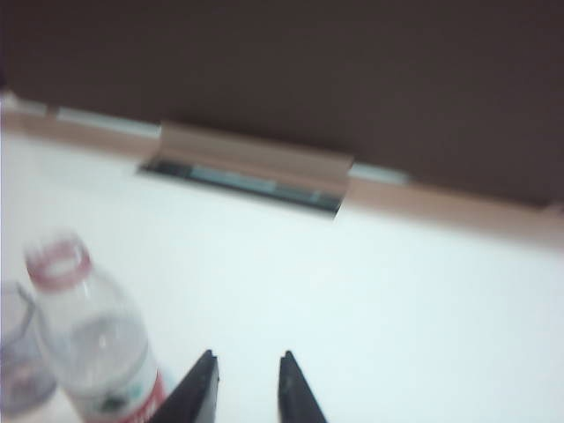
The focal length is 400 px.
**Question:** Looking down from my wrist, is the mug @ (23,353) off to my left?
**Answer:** yes

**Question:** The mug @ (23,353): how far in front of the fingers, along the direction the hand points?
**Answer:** 158 mm

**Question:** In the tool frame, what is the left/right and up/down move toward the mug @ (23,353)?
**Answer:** left by 217 mm, down by 198 mm

